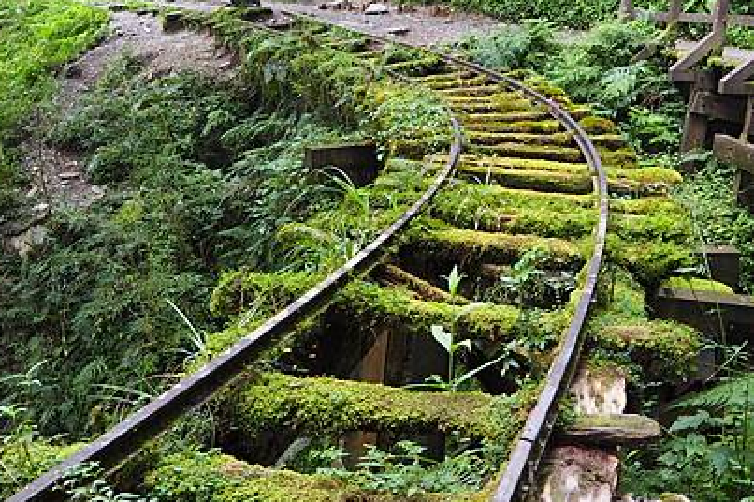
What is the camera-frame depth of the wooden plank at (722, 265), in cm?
585.2
